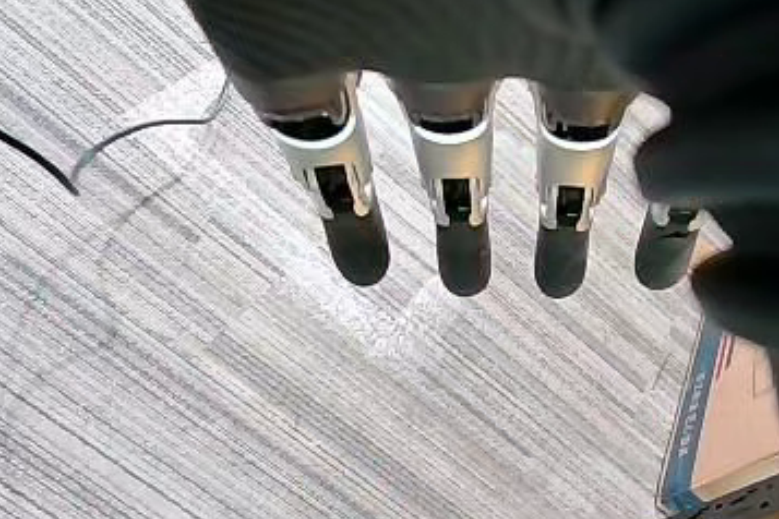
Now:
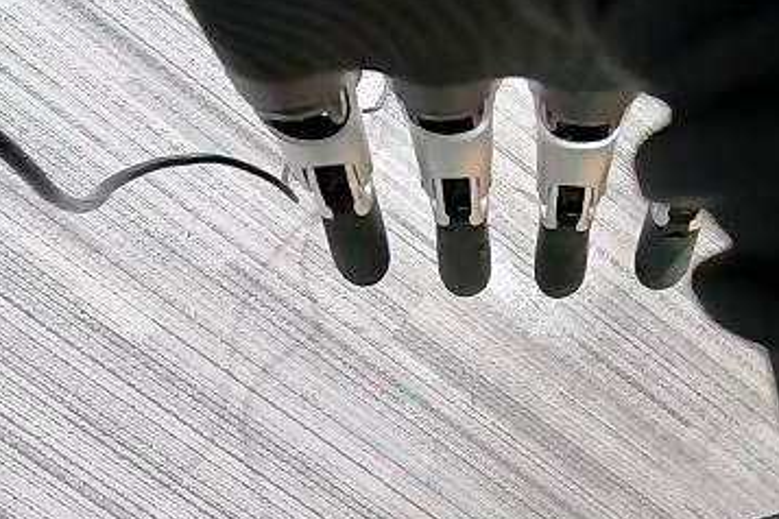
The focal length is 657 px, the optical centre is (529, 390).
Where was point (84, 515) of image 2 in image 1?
out of view
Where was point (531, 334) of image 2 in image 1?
[366, 356]
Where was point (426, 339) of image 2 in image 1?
[246, 353]
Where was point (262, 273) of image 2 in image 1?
[49, 270]
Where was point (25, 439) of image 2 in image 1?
out of view
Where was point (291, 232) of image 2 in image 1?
[89, 228]
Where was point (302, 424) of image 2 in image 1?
[83, 439]
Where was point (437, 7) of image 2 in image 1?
on the gripper
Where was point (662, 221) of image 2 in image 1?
on the gripper
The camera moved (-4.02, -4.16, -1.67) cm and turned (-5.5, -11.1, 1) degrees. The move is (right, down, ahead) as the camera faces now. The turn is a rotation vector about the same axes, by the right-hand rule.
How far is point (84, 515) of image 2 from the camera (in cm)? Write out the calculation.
Match in image 1: out of view, so can't triangulate
Depth ≈ 53.7 cm
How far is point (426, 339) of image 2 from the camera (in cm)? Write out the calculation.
Match in image 1: (246, 353)
Lens distortion: small
Corrected for the turn = (246, 353) rotated by (5.5, 11.1, -1) degrees = (384, 297)
Disparity in x = 384 − 426 = -42 px
Pixels from centre = 384 − 529 = -145 px
Depth = (focal length × move right − pixels from centre × move ahead) / disparity = (657 × (-4.02) − (-145) × (-1.67)) / (-42) = (-2641.14 − 242.15) / (-42) = -2883.29 / (-42) = 68.6 cm
